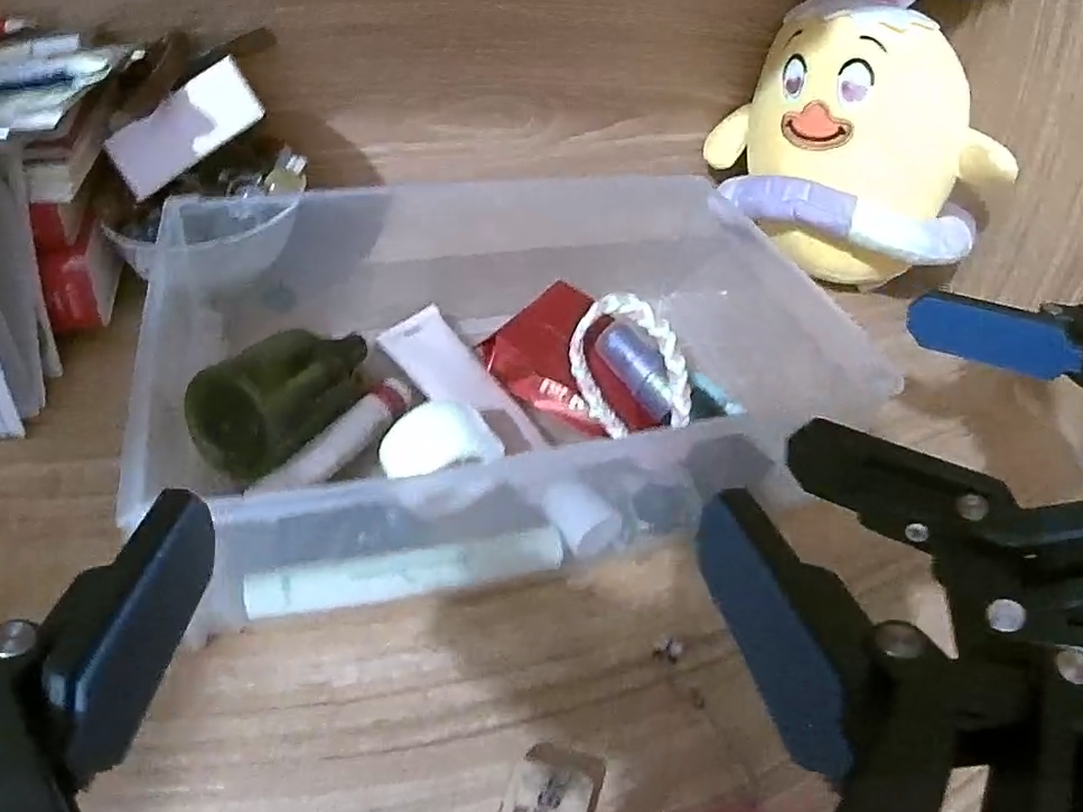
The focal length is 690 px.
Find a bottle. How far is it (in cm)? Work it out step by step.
Position in the image: (273, 394)
Endpoints: (255, 344), (305, 442)
Span in the image = √((305 - 255)² + (442 - 344)²) = 110 px
Physical span ≈ 3.9 cm
Distance from the camera = focal length · physical span / span in the image = 690 · 3.9 / 110 = 24.5 cm
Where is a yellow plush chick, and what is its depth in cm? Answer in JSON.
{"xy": [851, 132], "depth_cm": 32.8}
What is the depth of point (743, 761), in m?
0.17
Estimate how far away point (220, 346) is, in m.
0.31
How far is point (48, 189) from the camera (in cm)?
25.7
